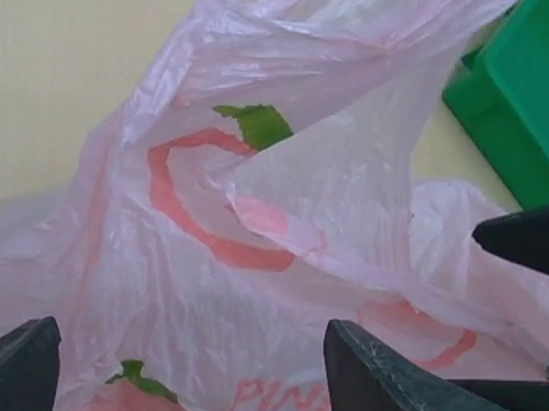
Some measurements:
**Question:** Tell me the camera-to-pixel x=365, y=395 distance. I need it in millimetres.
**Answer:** 112

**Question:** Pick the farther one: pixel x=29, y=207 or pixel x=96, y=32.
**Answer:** pixel x=96, y=32

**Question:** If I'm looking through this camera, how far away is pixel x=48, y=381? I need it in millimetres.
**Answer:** 134

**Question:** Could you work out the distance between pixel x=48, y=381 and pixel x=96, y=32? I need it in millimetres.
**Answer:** 316

